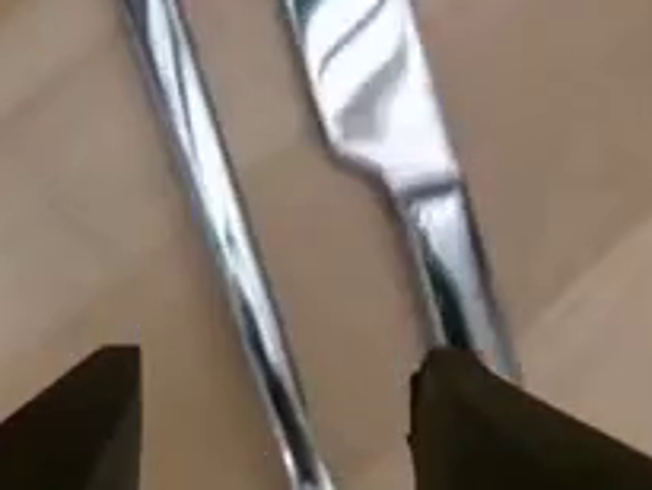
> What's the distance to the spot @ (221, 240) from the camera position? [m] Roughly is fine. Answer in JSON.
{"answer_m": 0.17}
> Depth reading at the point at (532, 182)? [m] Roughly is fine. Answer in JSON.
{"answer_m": 0.18}
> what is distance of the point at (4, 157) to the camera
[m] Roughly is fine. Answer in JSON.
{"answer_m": 0.16}
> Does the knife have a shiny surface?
Yes, it does.
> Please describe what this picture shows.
A slightly blurry close-up shows a shiny metal knife and the slender metal handle of another utensil lying on a light brown surface, with two dark gripper fingers at the bottom of the view.
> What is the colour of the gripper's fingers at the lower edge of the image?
Black or very dark brown
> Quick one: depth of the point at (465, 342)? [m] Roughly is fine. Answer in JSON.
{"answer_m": 0.17}
